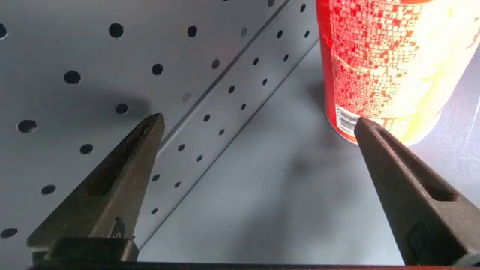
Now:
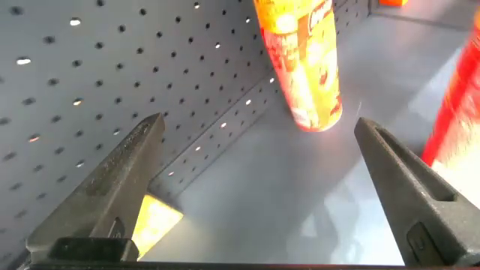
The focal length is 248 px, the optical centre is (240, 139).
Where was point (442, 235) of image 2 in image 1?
on the gripper
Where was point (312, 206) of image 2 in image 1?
out of view
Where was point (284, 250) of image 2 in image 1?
out of view
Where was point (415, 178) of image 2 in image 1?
on the gripper
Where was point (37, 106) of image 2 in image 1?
out of view
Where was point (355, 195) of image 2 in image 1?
out of view
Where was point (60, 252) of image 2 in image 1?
on the gripper
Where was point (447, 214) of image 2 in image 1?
on the gripper
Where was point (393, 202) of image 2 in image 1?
on the gripper
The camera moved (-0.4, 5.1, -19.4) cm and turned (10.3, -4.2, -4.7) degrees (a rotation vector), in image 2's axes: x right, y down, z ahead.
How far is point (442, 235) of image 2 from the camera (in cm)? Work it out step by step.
In image 1: it moves with the camera, so can't triangulate
Depth by eye ≈ 6.9 cm
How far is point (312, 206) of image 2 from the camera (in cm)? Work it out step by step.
In image 1: out of view, so can't triangulate
Depth by eye ≈ 28.0 cm
